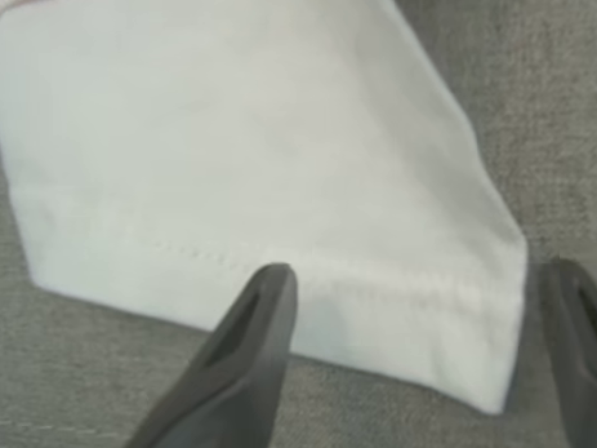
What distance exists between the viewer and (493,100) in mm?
108

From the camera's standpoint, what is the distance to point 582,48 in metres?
0.101

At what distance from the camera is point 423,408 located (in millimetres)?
105

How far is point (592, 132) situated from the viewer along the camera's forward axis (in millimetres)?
97

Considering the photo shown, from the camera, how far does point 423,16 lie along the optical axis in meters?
0.119
